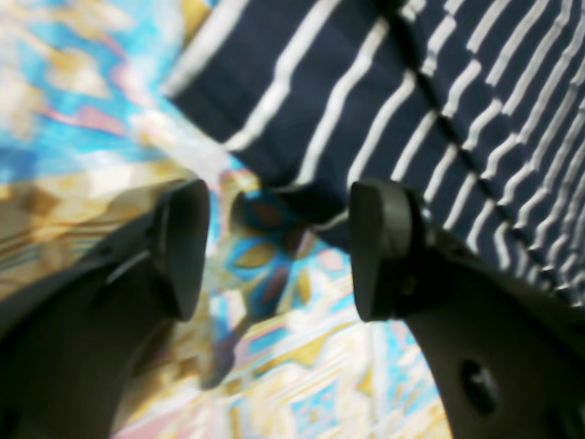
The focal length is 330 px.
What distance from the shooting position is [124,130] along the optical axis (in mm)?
108

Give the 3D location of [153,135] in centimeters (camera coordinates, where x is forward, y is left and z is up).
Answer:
(11.3, 4.7, 2.9)

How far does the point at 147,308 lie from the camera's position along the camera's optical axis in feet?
0.277

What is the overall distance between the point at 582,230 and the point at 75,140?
37.9cm

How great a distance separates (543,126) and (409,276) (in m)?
0.241

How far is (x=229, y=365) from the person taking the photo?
0.135 meters

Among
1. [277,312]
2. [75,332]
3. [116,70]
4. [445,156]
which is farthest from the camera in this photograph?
[445,156]

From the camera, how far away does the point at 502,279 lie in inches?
2.58

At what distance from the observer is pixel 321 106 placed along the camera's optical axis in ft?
0.480

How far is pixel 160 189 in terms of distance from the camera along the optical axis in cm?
11.6

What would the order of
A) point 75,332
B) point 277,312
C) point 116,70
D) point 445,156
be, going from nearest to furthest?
point 75,332 < point 116,70 < point 277,312 < point 445,156

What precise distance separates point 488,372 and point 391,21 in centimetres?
16.1

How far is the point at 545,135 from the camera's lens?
0.249m

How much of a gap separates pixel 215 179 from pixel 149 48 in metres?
0.048

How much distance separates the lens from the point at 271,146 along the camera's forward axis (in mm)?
135

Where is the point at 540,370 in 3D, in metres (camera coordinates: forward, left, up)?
(0.054, -0.041, -0.025)

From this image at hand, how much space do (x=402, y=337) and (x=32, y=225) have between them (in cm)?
18.2

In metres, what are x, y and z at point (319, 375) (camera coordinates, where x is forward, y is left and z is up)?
(0.162, -0.013, -0.076)

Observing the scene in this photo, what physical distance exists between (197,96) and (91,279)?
7.7cm

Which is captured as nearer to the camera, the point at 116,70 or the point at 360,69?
the point at 116,70

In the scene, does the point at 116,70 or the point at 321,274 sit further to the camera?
the point at 321,274

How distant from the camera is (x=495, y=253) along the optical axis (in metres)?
0.230
